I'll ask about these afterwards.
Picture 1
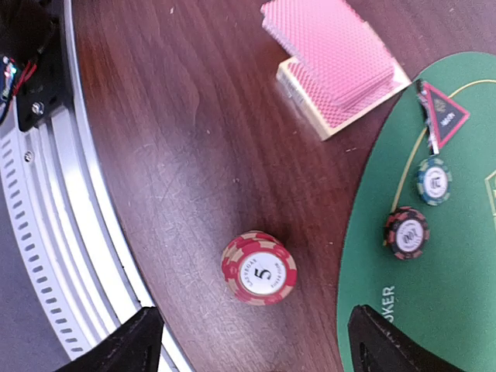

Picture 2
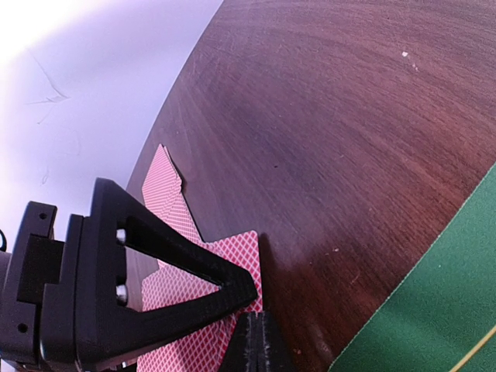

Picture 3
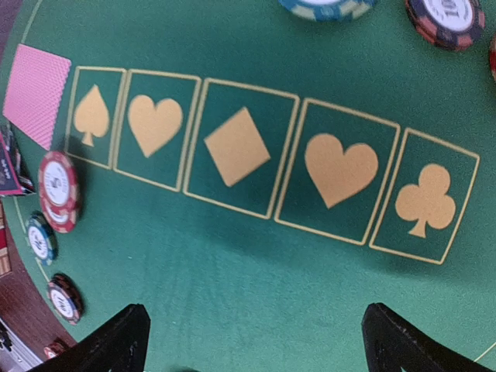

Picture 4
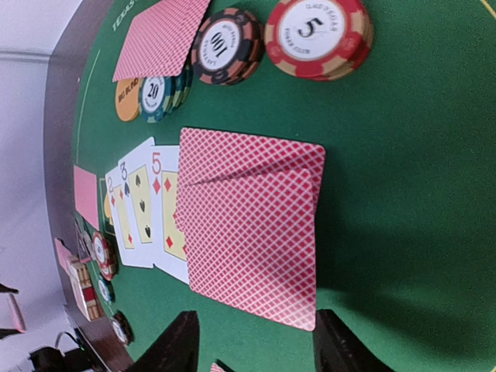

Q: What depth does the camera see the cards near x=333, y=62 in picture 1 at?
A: 16 cm
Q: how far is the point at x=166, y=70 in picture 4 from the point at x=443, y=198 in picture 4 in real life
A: 15 cm
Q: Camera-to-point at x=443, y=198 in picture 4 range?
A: 7 cm
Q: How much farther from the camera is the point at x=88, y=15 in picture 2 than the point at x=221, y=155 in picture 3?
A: 14 cm
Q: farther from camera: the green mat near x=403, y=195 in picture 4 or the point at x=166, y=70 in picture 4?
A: the point at x=166, y=70 in picture 4
